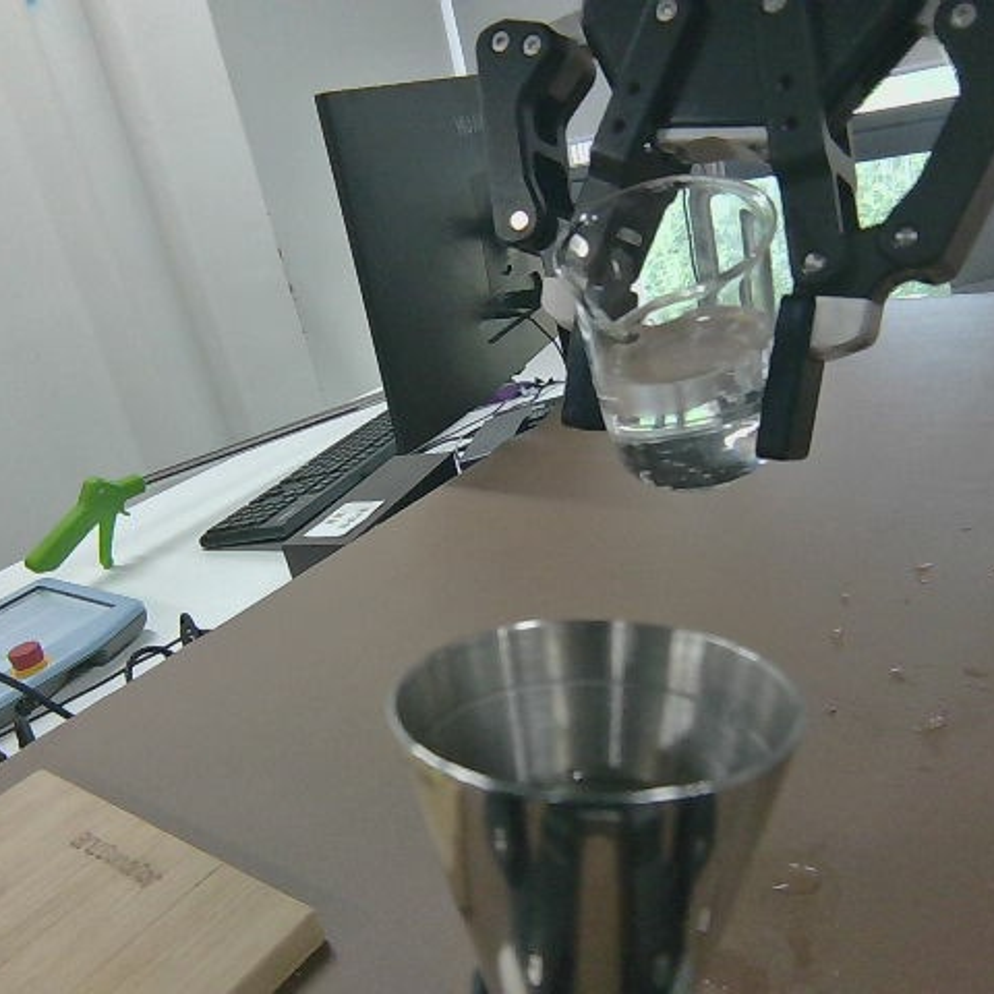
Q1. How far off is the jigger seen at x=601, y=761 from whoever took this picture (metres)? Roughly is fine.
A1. 0.20

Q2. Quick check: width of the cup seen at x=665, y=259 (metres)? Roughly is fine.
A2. 0.04

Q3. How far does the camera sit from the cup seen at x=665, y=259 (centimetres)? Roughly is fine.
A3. 21

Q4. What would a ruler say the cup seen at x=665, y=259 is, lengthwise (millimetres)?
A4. 68

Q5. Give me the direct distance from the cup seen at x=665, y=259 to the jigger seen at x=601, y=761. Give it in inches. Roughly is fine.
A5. 4

